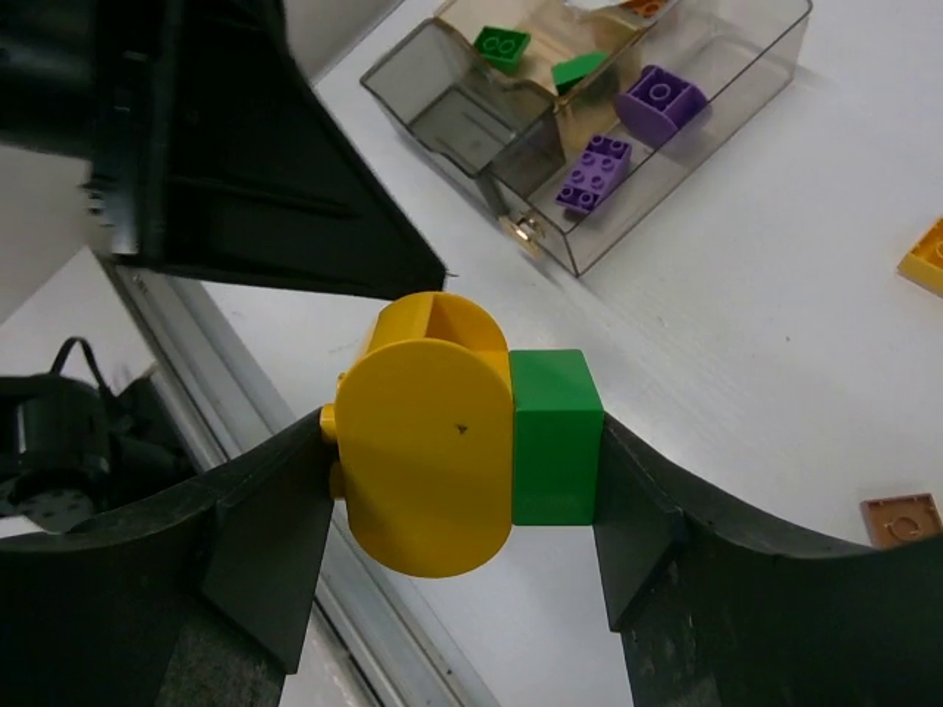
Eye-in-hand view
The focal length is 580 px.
**with the green lego at (503,47) as reference, is the yellow lego at (420,416) up or down in the image**
Down.

**Quick one: is the green lego at (503,47) farther from the lens than the green brick at (557,405), or closer?**
Farther.

**Would a robot that picked up the green lego at (503,47) and carried it to the yellow lego at (420,416) need to move it farther from the camera or closer to the camera?**
Closer.

**Is the green brick at (557,405) too big across to fit between gripper fingers set to 0.3 inches?**
Yes.

**The green lego at (503,47) won't move. To reach it, does the green brick at (557,405) go up or down in the image?**
Up.

